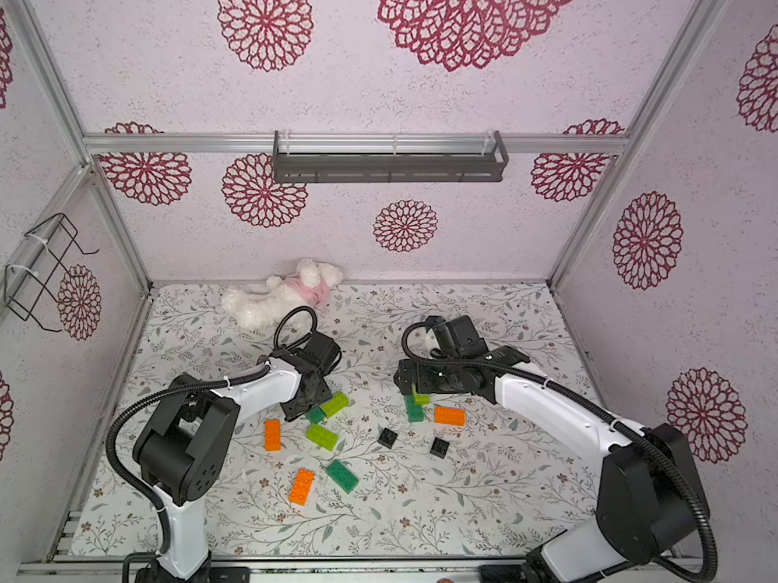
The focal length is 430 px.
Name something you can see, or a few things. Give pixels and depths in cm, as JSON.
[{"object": "dark green lego brick", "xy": [415, 410], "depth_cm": 96.7}, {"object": "dark green lego brick", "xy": [341, 476], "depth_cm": 87.1}, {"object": "orange lego brick", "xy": [299, 492], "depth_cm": 85.1}, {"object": "orange lego brick", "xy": [444, 416], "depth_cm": 95.9}]
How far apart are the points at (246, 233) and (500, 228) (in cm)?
67.4
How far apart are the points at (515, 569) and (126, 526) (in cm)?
72.2
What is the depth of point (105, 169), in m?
1.004
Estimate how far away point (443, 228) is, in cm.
115.5
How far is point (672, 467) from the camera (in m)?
0.476
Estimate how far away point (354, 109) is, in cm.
90.7
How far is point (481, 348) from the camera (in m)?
0.694
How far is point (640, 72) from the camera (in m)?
0.854
